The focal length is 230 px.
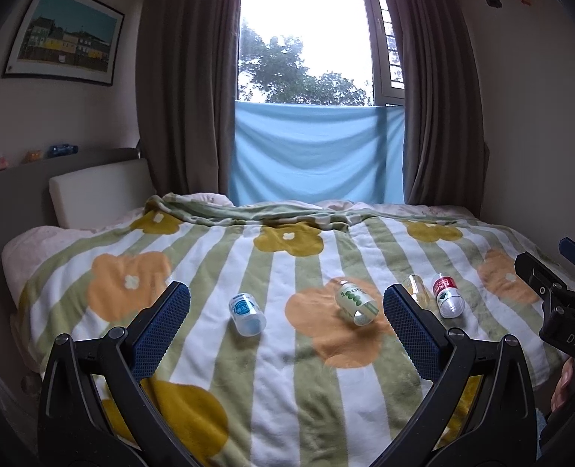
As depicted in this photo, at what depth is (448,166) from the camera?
1110 millimetres

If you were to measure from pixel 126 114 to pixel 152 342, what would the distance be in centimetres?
148.7

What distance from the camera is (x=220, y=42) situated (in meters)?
0.884

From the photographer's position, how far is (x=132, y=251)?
0.622m

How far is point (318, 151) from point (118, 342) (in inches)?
53.60

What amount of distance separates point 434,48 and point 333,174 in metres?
1.061

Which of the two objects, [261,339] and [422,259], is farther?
[422,259]

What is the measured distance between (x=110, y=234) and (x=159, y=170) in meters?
0.632

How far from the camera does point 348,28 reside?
99.6 cm

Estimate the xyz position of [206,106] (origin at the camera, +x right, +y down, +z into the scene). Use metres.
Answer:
(-0.417, -0.641, 1.002)

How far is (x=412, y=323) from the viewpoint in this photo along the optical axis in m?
0.082

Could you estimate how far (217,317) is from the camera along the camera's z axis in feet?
1.533

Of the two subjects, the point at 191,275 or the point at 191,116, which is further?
the point at 191,116

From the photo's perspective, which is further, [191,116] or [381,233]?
[191,116]

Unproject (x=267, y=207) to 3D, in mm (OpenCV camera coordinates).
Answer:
(-88, -114, 1003)

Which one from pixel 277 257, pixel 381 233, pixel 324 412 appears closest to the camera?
pixel 324 412

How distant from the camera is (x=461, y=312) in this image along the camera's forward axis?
0.384 metres

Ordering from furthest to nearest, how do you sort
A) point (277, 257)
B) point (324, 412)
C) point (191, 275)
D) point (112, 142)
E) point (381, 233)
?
point (112, 142)
point (381, 233)
point (277, 257)
point (191, 275)
point (324, 412)

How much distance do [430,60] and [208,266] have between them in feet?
4.903

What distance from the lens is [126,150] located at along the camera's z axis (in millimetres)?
979

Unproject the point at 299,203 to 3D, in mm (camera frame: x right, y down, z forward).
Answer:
(56, -140, 1072)

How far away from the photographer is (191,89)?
95.4 cm

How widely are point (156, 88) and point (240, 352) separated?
4.460 feet
